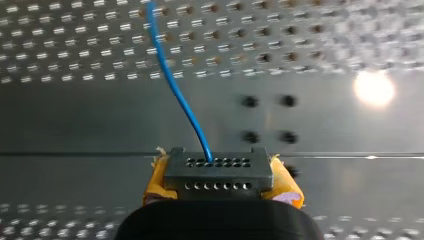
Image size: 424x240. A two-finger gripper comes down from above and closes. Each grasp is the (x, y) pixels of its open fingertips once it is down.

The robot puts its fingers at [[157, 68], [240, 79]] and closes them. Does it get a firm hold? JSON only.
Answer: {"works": false, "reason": "misses"}

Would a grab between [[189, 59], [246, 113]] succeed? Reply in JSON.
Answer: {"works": false, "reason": "misses"}

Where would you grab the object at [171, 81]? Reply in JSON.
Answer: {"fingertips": [[170, 133], [208, 80]]}

